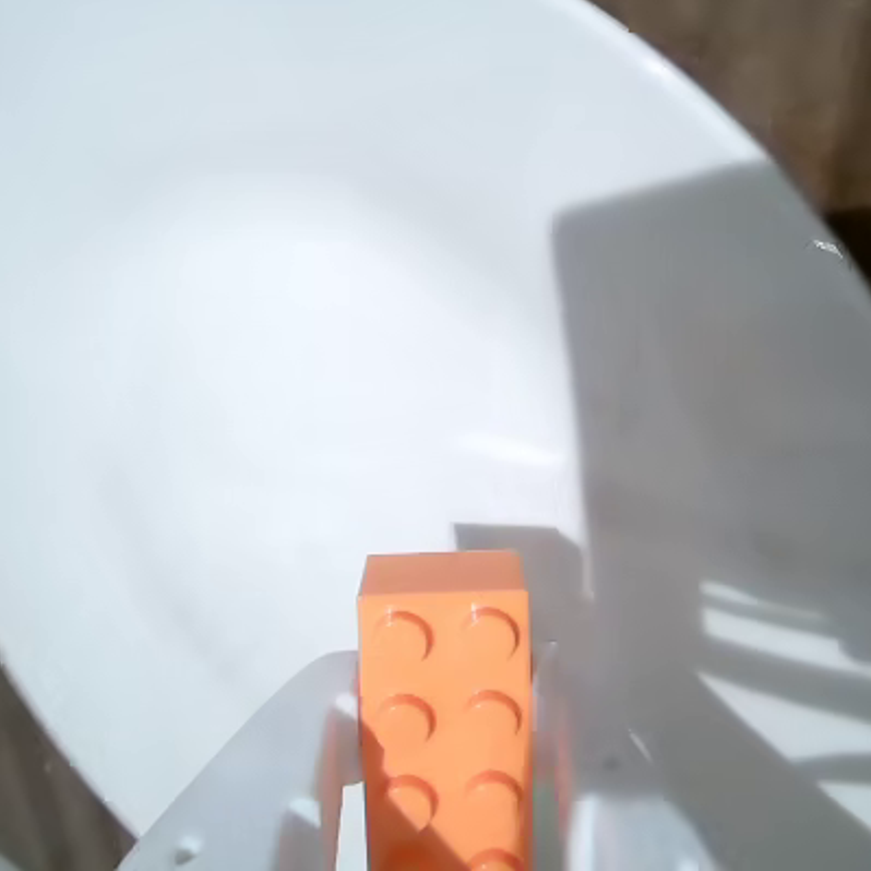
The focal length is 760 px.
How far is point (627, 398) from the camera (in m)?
0.09
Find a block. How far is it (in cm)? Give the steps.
Location: (448, 699)
Edges: (359, 710), (529, 710)
Span in the image = 529 - 359 = 170 px
Physical span: about 2.0 cm
Distance from the camera = focal length * physical span / span in the image = 760 * 2.0 / 170 = 8.9 cm
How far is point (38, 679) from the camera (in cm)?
17.5
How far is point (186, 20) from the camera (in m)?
0.10
